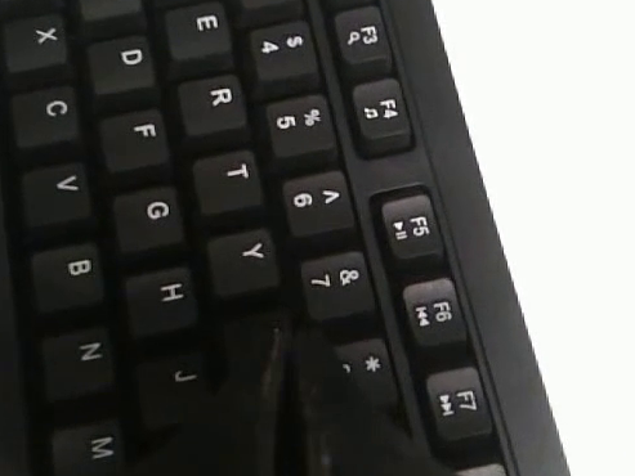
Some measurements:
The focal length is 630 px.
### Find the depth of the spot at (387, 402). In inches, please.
5.3 inches

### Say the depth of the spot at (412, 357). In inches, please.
5.5 inches

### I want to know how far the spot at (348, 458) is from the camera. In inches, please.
2.9 inches

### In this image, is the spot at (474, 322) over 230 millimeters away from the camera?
No

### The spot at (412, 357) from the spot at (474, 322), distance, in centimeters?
1.6 centimeters

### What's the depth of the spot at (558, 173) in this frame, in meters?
0.170 meters

